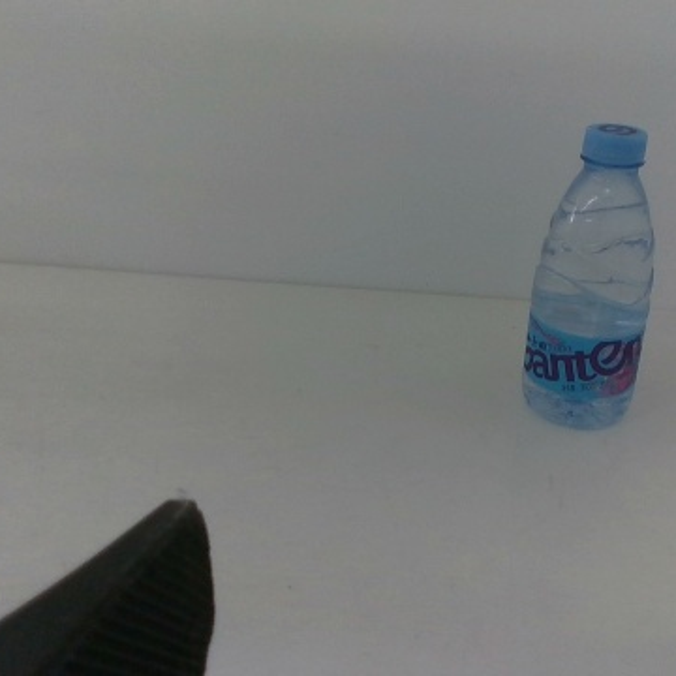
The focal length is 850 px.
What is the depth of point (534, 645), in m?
0.349
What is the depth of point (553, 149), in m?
0.600
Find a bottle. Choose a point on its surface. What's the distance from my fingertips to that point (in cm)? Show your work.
Where the fingertips would meet: at (473, 562), depth ≈ 11.9 cm
Bottle: at (590, 293), depth ≈ 44.8 cm
Forward = object depth − fingertip depth = 44.8 − 11.9 = 32.9 cm
Right of the fingertips ≈ 8.0 cm
Down from the fingertips ≈ -5.4 cm
Total distance = √(forward² + right² + down²) = √(32.9² + 8.0² + (-5.4)²) = 34.3 cm
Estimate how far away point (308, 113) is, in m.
0.598
